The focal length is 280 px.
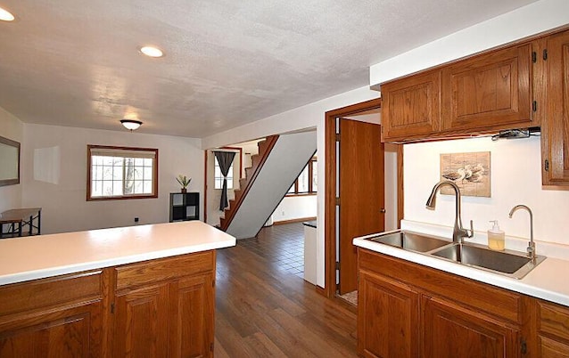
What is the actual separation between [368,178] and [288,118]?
1.36m

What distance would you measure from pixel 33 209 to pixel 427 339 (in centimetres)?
556

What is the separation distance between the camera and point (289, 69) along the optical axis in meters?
2.36

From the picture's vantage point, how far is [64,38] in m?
1.85

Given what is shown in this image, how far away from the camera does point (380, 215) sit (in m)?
3.60

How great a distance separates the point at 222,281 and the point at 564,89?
3.63 meters

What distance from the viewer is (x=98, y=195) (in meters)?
5.72

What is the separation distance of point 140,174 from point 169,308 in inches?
200

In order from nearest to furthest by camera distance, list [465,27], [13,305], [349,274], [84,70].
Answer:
[13,305]
[465,27]
[84,70]
[349,274]

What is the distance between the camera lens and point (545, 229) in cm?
171

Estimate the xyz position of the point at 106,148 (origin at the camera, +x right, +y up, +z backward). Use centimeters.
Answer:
(-369, 64, -574)

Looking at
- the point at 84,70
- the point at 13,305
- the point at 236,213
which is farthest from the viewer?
the point at 236,213

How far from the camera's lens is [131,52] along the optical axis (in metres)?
2.07

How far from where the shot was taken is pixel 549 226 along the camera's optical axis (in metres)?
1.69

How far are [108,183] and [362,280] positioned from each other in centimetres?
575

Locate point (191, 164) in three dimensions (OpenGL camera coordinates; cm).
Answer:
(-227, 36, -673)

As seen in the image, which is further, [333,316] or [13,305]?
[333,316]

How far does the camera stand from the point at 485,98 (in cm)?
166

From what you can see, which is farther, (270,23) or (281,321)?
(281,321)

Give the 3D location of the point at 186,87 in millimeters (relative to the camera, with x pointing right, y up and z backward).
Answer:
(-1017, 951, -2879)

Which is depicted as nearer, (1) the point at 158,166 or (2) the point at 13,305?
(2) the point at 13,305

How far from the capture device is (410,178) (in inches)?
97.4

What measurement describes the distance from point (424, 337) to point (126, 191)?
20.1 feet
